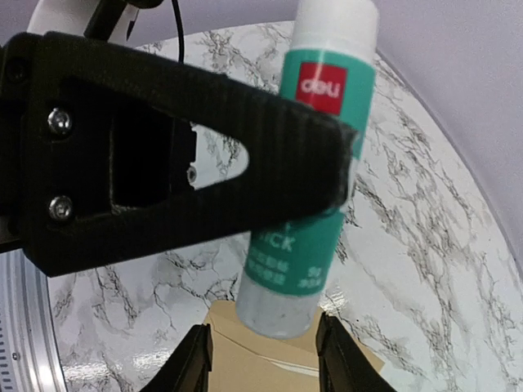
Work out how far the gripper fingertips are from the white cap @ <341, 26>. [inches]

~3.8 inches

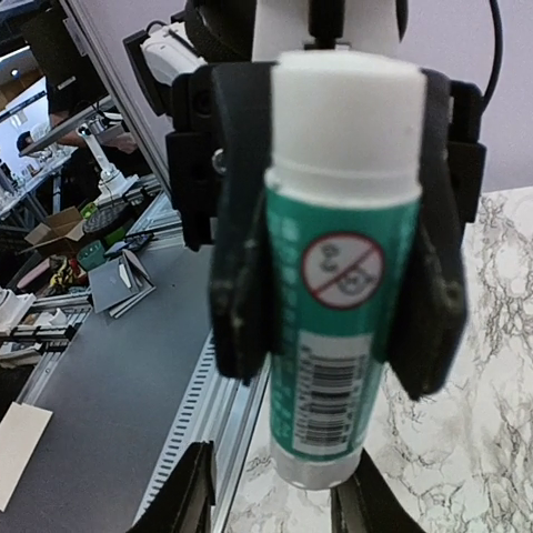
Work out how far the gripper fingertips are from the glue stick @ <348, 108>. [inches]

~3.5 inches

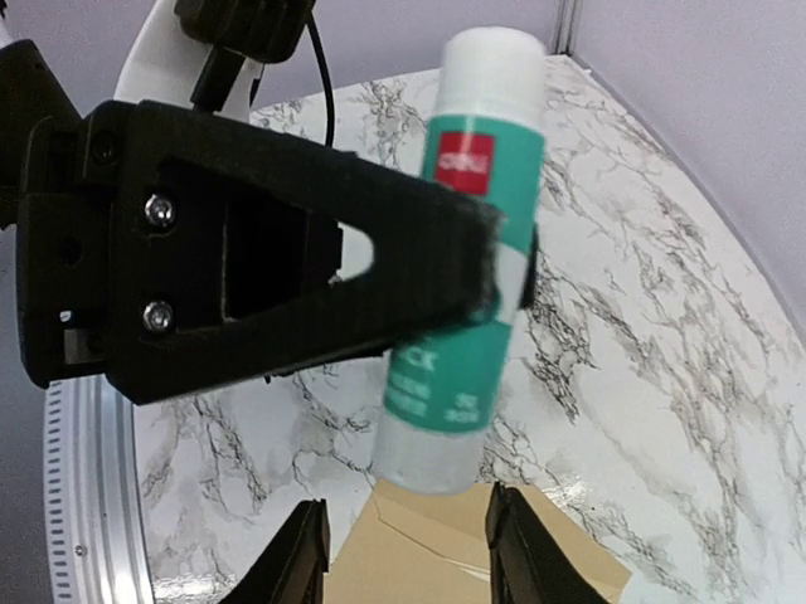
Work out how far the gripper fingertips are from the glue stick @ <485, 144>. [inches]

~3.3 inches

